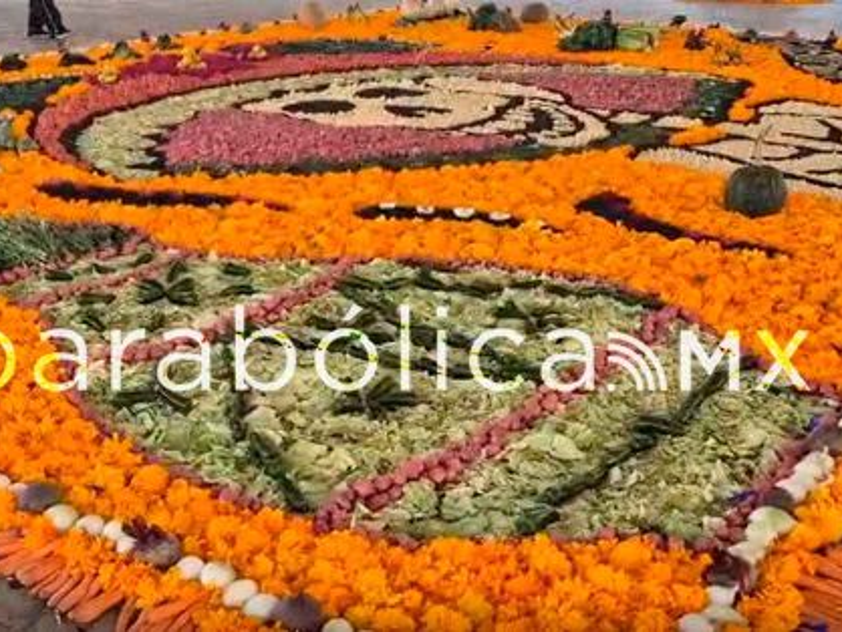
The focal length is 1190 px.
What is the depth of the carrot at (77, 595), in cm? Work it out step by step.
Edge pixels: (58, 610), (90, 581)
Physical size ≈ 16.7 cm
Size in the image = √((90 − 58)² + (610 − 581)²) = 43 px
Distance from the camera = focal length × physical size / size in the image = 1190 × 16.7 / 43 = 462.2 cm
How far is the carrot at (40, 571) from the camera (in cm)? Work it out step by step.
Edge pixels: (13, 579), (62, 564)
Physical size ≈ 20.5 cm
Size in the image = √((62 − 13)² + (579 − 564)²) = 51 px
Distance from the camera = focal length × physical size / size in the image = 1190 × 20.5 / 51 = 478.3 cm
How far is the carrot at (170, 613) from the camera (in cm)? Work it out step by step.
Edge pixels: (147, 617), (190, 614)
Physical size ≈ 16.4 cm
Size in the image = √((190 − 147)² + (617 − 614)²) = 43 px
Distance from the camera = focal length × physical size / size in the image = 1190 × 16.4 / 43 = 453.9 cm
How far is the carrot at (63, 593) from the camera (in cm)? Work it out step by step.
Edge pixels: (75, 576), (56, 609)
Physical size ≈ 14.8 cm
Size in the image = √((75 − 56)² + (609 − 576)²) = 38 px
Distance from the camera = focal length × physical size / size in the image = 1190 × 14.8 / 38 = 463.5 cm
